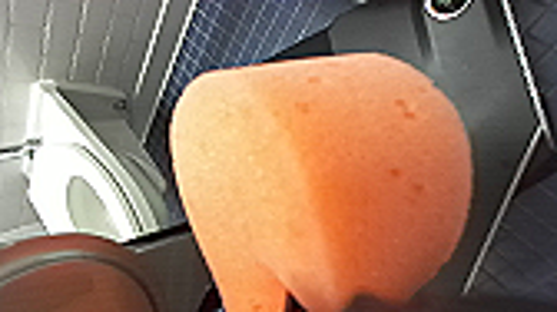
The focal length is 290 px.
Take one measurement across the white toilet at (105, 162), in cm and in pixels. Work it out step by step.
Real size: about 34.8 cm
Edges: (31, 162), (150, 162)
Size in the image = 150 - 31 = 119 px
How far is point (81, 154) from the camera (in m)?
0.765
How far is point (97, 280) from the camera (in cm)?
15.3
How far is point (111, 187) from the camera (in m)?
0.726
